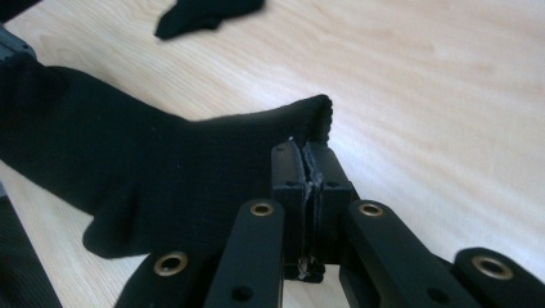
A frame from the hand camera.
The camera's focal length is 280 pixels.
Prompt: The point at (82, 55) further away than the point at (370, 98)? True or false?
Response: True.

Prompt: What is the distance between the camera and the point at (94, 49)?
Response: 34.6 cm.

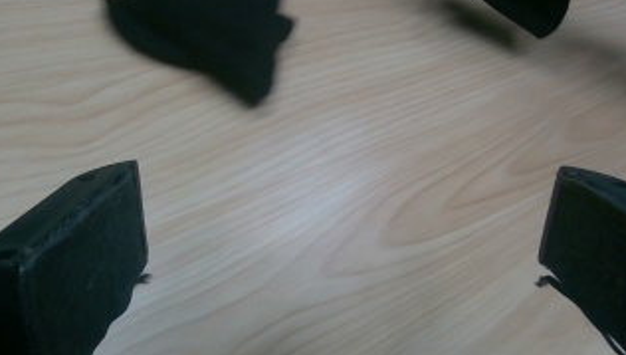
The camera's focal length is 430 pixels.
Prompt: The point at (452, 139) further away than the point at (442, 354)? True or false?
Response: True.

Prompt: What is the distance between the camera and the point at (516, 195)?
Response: 20.7 cm.

